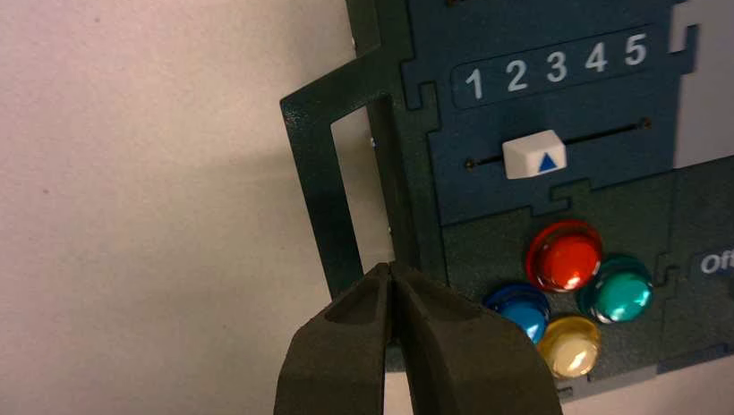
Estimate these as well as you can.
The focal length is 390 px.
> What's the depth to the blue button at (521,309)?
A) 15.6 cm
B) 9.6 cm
A) 15.6 cm
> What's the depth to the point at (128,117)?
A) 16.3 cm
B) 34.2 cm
A) 16.3 cm
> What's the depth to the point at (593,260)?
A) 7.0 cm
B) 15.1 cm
B) 15.1 cm
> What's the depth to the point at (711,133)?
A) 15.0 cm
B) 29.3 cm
A) 15.0 cm
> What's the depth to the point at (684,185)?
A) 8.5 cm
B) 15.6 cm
B) 15.6 cm
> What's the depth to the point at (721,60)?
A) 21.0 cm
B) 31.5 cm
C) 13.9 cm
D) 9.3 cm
C) 13.9 cm
